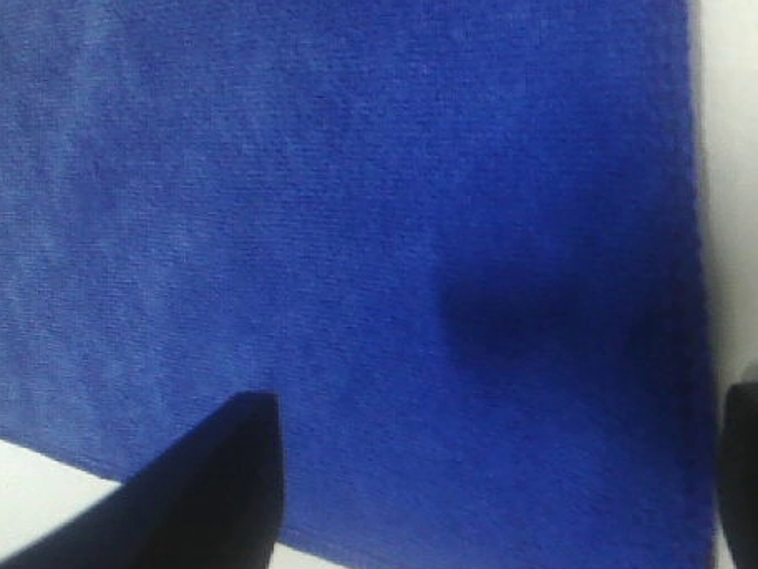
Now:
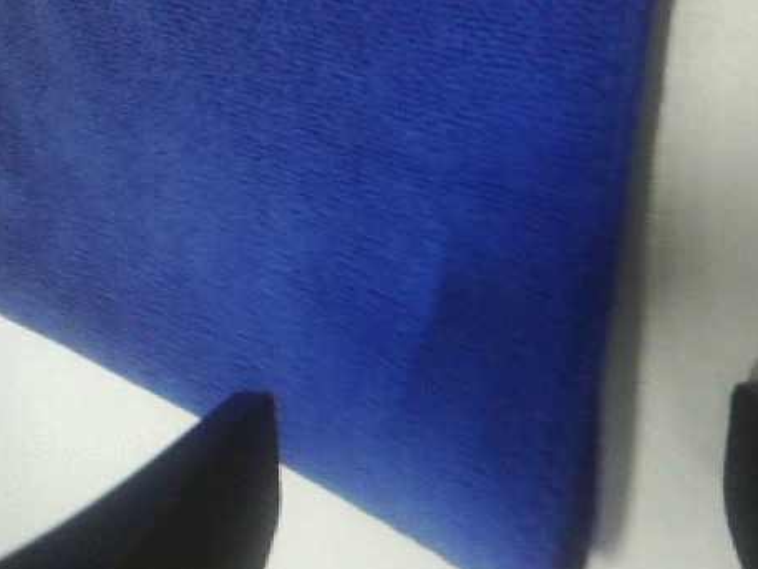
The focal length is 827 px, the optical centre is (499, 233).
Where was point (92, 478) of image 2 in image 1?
out of view
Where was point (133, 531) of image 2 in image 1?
on the gripper
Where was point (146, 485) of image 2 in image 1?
on the gripper
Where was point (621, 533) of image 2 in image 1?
out of view
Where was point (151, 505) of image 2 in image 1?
on the gripper
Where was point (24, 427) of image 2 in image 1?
out of view
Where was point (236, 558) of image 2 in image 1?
on the gripper
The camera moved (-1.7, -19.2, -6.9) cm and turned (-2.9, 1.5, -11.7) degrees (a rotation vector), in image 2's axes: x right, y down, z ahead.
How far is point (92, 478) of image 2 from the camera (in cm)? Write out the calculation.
Match in image 1: out of view, so can't triangulate
Estimated depth ≈ 24.1 cm
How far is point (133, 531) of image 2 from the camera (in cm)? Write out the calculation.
Match in image 1: it moves with the camera, so can't triangulate
Estimated depth ≈ 8.1 cm
